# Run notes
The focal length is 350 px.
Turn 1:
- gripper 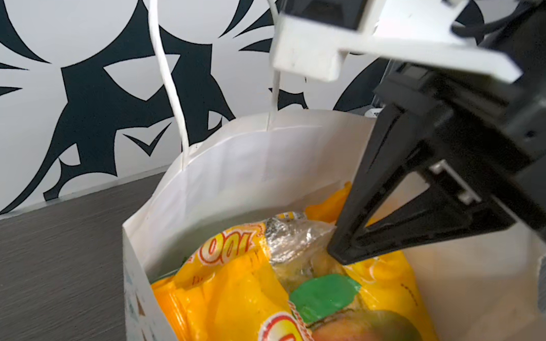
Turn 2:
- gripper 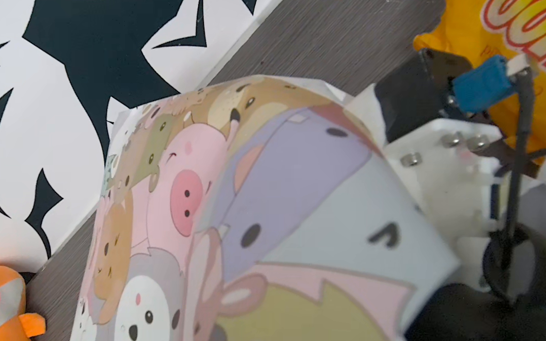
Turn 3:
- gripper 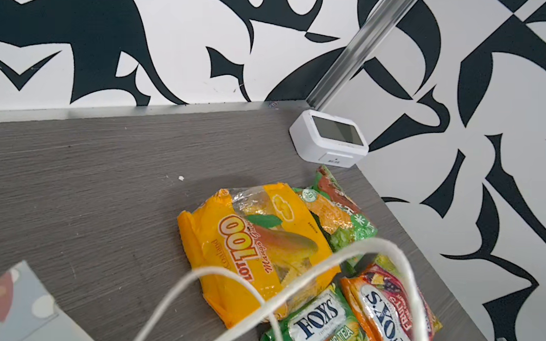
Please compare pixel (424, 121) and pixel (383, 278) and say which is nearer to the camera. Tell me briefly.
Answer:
Pixel (383, 278), by the look of it.
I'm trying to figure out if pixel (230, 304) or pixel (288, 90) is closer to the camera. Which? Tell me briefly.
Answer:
Should be pixel (230, 304).
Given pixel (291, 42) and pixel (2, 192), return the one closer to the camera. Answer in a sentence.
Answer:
The nearer one is pixel (2, 192).
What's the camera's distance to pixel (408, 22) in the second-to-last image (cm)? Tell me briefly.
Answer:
Looks like 32.4 cm.
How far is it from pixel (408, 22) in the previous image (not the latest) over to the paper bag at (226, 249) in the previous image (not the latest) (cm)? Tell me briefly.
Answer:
Estimated: 30.0 cm.
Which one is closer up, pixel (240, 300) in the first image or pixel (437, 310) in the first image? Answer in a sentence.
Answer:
The nearer one is pixel (240, 300) in the first image.
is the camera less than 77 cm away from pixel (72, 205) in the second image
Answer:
Yes.
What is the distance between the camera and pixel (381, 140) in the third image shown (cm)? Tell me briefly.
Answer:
Roughly 75.7 cm from the viewpoint.
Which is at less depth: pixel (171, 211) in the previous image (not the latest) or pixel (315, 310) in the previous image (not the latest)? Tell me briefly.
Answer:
pixel (315, 310) in the previous image (not the latest)
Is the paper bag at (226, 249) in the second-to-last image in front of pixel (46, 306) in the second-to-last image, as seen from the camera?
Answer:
Yes.
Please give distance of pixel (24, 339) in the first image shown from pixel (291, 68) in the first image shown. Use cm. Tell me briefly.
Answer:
38.5 cm
